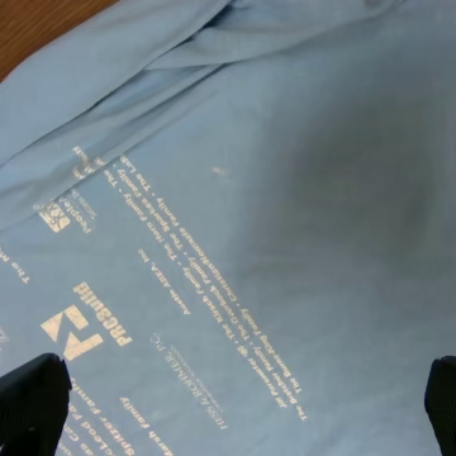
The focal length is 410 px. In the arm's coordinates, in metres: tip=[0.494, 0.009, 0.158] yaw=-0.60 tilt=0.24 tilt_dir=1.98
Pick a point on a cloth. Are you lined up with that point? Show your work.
Cloth: at (271, 198)
Where the gripper would land: (305, 205)
Offset right in the picture ≈ -0.020 m
Offset up in the picture ≈ 0.003 m
Picture right, in the arm's axes = (cos(yaw), sin(yaw)) = (cos(-0.60), sin(-0.60)) = (0.825, -0.565)
Picture up, in the arm's axes = (-sin(yaw), cos(yaw)) = (0.565, 0.825)
Move = offset right × picture right + offset up × picture up = -0.020 × (0.825, -0.565) + 0.003 × (0.565, 0.825) = (-0.015, 0.014) m
New position = tip + move = (0.494, 0.009) + (-0.015, 0.014) = (0.479, 0.023) m
Distance to move = √((-0.015)² + 0.014²) = 0.021 m
Lined up (within 0.02 m)? 0.021 ≥ 0.02, so no
